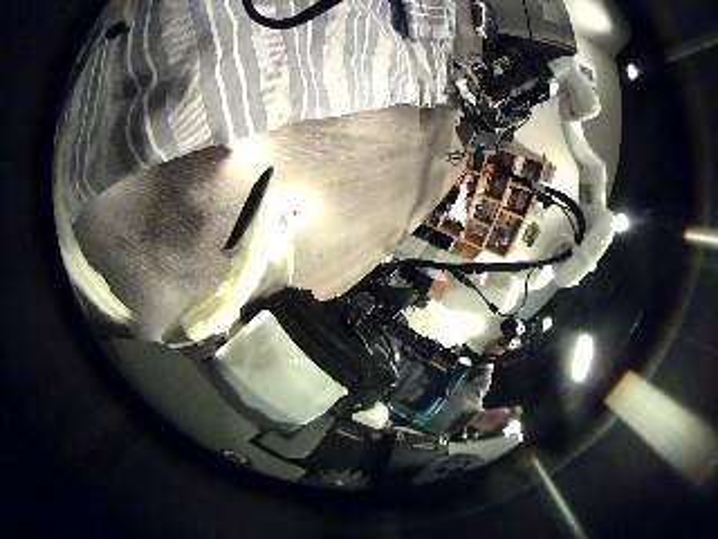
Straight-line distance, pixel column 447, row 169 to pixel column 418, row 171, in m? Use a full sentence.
The actual distance between pixel column 447, row 169 and pixel column 418, row 171 is close to 0.253 meters.
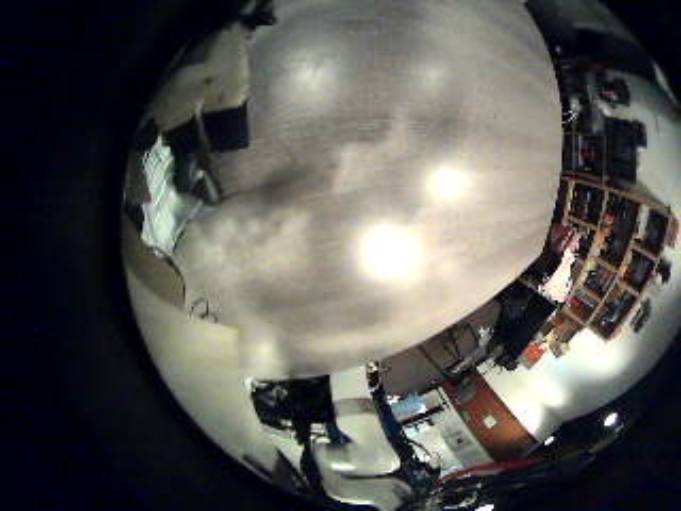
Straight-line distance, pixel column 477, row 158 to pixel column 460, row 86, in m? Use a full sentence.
The actual distance between pixel column 477, row 158 and pixel column 460, row 86 is close to 0.087 meters.
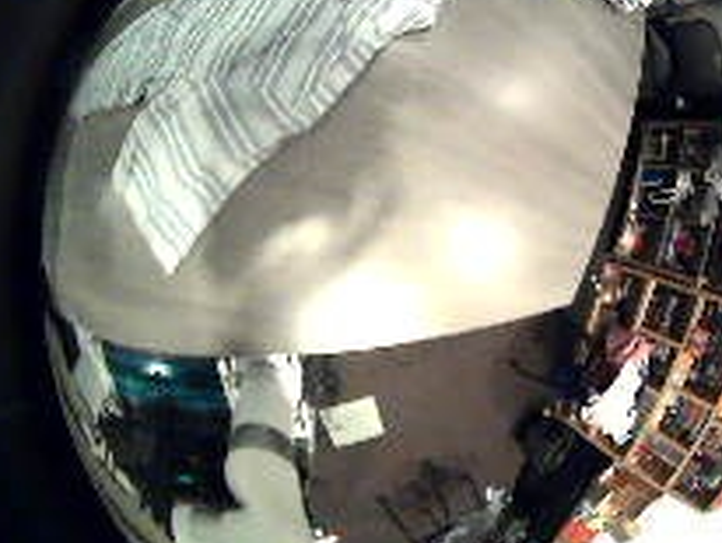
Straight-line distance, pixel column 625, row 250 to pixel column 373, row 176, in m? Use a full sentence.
The actual distance between pixel column 625, row 250 and pixel column 373, row 176 is close to 1.973 meters.
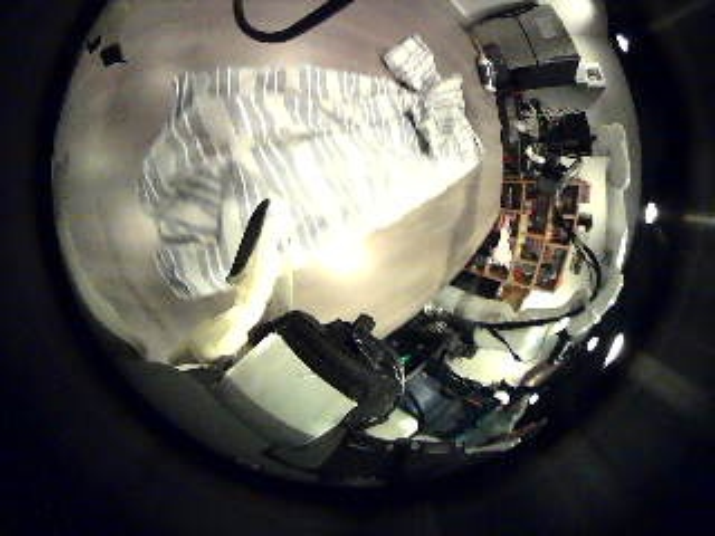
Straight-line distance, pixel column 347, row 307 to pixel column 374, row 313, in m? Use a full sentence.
The actual distance between pixel column 347, row 307 and pixel column 374, row 313 is close to 0.080 meters.
